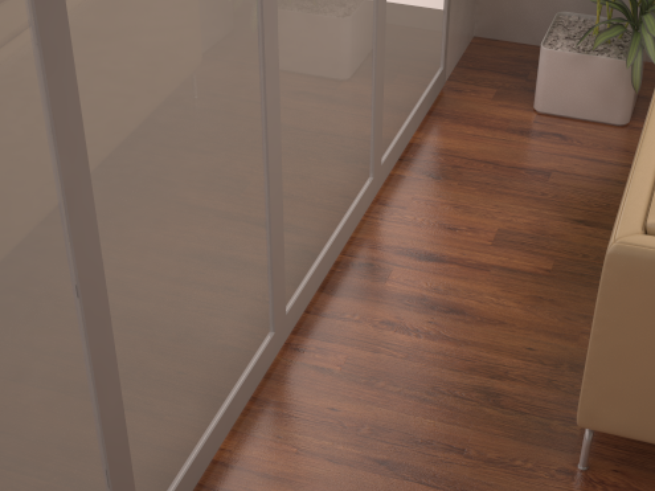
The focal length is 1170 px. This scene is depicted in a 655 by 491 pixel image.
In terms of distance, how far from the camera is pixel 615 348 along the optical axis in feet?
10.2

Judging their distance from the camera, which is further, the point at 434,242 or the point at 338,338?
the point at 434,242

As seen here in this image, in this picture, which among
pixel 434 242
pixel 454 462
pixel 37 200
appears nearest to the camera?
pixel 37 200

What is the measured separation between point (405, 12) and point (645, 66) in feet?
5.34

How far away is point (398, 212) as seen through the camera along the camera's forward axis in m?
4.54

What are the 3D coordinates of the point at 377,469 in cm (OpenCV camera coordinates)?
(15, 65, 339)

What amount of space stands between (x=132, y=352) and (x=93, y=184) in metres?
0.50

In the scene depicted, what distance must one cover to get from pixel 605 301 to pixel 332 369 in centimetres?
104

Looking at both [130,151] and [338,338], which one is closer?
[130,151]

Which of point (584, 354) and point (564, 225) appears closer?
point (584, 354)

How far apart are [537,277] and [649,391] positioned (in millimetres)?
1087

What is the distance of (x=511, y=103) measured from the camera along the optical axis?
5.29m

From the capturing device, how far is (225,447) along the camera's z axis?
346 cm

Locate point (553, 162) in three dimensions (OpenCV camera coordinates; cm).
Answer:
(94, -34, 486)

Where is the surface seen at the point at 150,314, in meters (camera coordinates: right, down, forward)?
(-0.43, 0.17, 2.81)

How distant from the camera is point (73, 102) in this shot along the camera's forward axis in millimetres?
2272

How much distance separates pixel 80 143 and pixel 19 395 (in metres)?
0.51

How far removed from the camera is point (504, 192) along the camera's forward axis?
4661 mm

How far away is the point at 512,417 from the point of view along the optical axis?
140 inches

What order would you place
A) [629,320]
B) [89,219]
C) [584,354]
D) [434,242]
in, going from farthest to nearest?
[434,242], [584,354], [629,320], [89,219]

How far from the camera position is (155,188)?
2704 millimetres

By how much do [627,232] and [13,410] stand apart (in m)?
1.59

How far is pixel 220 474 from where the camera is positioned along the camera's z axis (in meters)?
3.37
